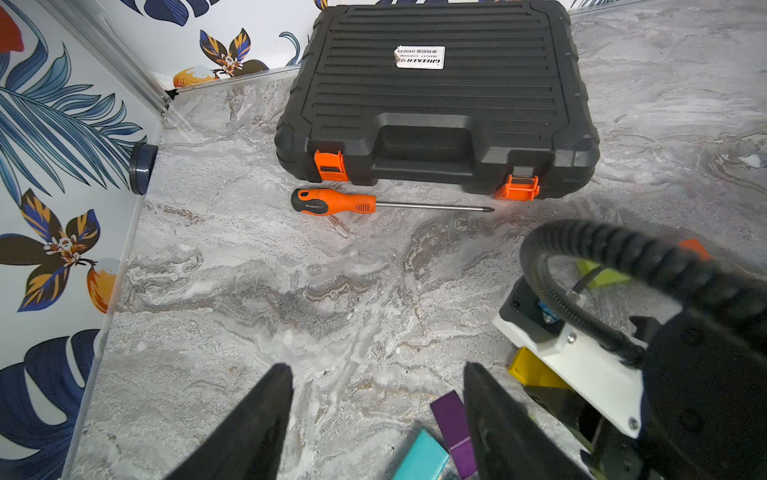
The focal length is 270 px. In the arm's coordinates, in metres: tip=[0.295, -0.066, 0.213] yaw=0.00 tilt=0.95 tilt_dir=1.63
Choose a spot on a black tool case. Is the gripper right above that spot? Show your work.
Black tool case: pixel (436, 104)
Going straight down, the gripper lands at: (394, 375)
Gap right in the picture ≈ 0.060 m
Gap up in the picture ≈ 0.269 m
Picture right, in the arm's axes = (cos(yaw), sin(yaw)) = (cos(0.00), sin(0.00)) = (1.000, 0.000)
Picture up, in the arm's axes = (-sin(yaw), cos(yaw)) = (0.000, 1.000)
Move = gap right × picture right + gap up × picture up = 0.060 × (1.000, 0.000) + 0.269 × (0.000, 1.000) = (0.060, 0.269) m
Target = tip + move = (0.295, -0.066) + (0.060, 0.269) = (0.355, 0.203) m
Length of the move = √(0.060² + 0.269²) = 0.276 m
Lined up (within 0.02 m)? 0.276 ≥ 0.02, so no
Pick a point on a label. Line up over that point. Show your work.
Label: pixel (420, 57)
Going straight down, the gripper lands at: (394, 375)
Gap right in the picture ≈ 0.047 m
Gap up in the picture ≈ 0.351 m
Picture right, in the arm's axes = (cos(yaw), sin(yaw)) = (cos(0.00), sin(0.00)) = (1.000, 0.000)
Picture up, in the arm's axes = (-sin(yaw), cos(yaw)) = (0.000, 1.000)
Move = gap right × picture right + gap up × picture up = 0.047 × (1.000, 0.000) + 0.351 × (0.000, 1.000) = (0.047, 0.351) m
Target = tip + move = (0.295, -0.066) + (0.047, 0.351) = (0.342, 0.285) m
Length of the move = √(0.047² + 0.351²) = 0.354 m
Lined up before moving (within 0.02 m)? 0.354 ≥ 0.02, so no
